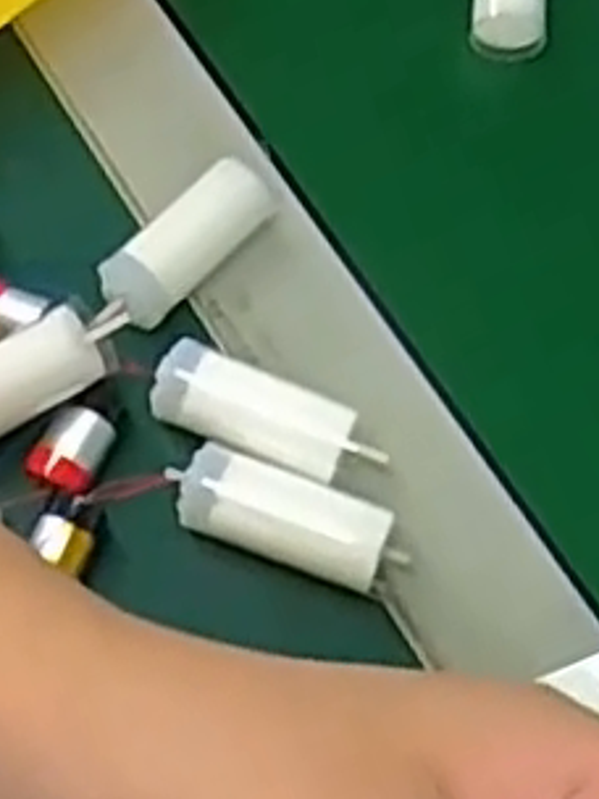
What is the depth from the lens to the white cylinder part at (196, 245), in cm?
39.1
